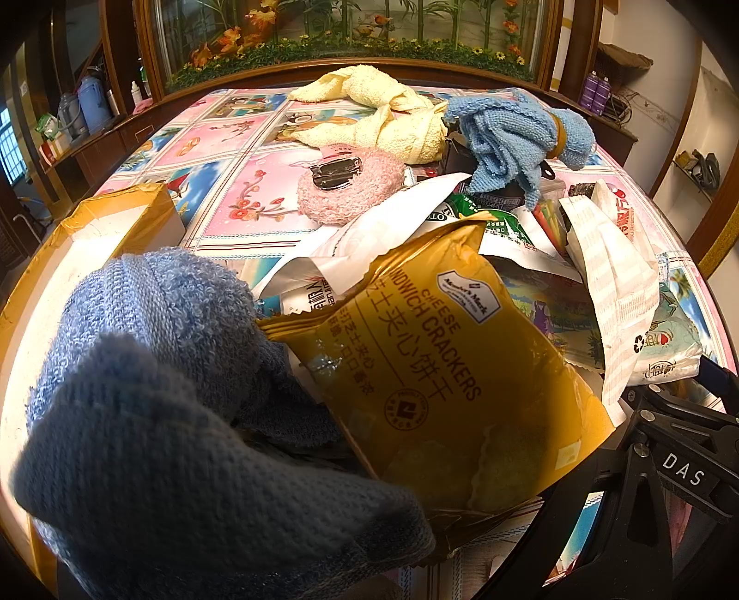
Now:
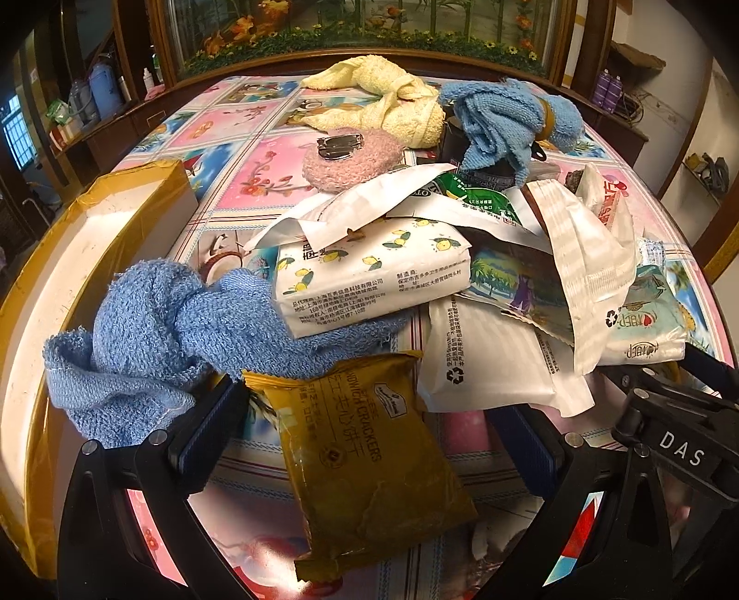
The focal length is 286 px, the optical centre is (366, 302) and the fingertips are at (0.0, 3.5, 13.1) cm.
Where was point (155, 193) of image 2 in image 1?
[139, 220]
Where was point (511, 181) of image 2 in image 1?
[518, 201]
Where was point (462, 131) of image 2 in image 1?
[468, 150]
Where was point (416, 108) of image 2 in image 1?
[413, 122]
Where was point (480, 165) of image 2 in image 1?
[489, 187]
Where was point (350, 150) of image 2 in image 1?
[349, 176]
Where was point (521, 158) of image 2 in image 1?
[533, 179]
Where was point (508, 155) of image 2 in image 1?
[519, 176]
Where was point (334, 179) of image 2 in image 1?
[334, 211]
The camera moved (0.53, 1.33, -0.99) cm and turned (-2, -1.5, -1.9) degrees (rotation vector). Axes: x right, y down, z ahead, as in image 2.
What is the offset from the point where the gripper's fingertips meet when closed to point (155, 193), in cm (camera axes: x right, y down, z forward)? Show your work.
In image 1: (139, 220)
Lens distortion: too large to triangulate
Depth by eye ≈ 13.2 cm
Right of the camera ≈ -13.1 cm
Down from the camera ≈ -6.8 cm
Offset = (right, down, depth) - fingertips = (-13.1, -6.8, 13.2) - (0.0, 3.5, 13.1) = (-13.1, -10.3, 0.1) cm
Between the fingers? no
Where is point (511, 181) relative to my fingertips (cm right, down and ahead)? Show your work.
In image 1: (518, 201)
Lens distortion: significant, but it mostly cancels in the depth
Without the rotation = (518, 201) rotated by (2, 1.5, 1.9) degrees = (533, 193)
Disparity in x = 533 - 511 = 22 px
Pixels from centre = 533 - 366 = 167 px
Depth = (focal length * move right - pixels from centre * move ahead) / disparity = (286 * 0.53 - 167 * (-0.99)) / 22 = (151.58 - (-165.33)) / 22 = 316.91 / 22 = 14.4 cm
Right of the camera ≈ 8.7 cm
Down from the camera ≈ -7.3 cm
Offset = (right, down, depth) - fingertips = (8.7, -7.3, 14.4) - (0.0, 3.5, 13.1) = (8.7, -10.8, 1.3) cm
Between the fingers? no
